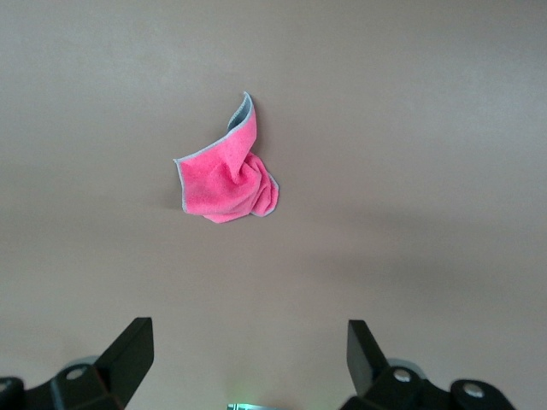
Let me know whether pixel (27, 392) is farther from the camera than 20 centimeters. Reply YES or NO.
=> NO
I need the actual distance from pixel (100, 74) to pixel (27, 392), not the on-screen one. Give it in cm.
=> Roughly 52.6 centimeters.
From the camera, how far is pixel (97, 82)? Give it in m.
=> Somewhere near 0.515 meters.
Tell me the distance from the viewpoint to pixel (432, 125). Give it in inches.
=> Depth: 20.5 inches.
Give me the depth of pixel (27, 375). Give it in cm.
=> Pixel (27, 375) sits about 65.5 centimeters away.
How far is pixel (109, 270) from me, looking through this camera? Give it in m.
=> It's about 0.594 meters away.
